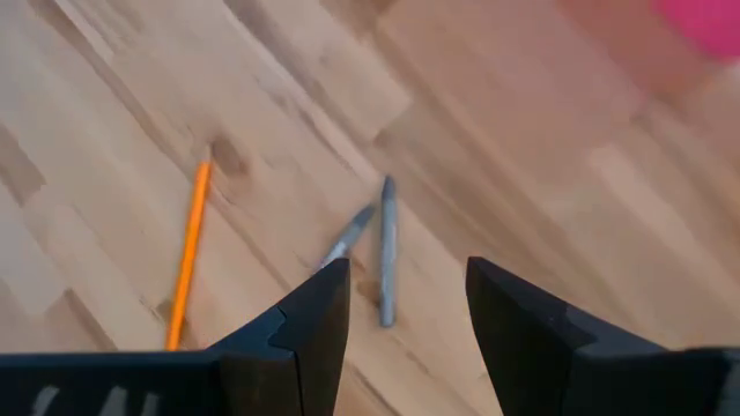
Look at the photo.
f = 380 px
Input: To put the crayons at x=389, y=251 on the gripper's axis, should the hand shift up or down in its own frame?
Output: Down.
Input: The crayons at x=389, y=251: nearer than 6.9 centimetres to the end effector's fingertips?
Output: No.
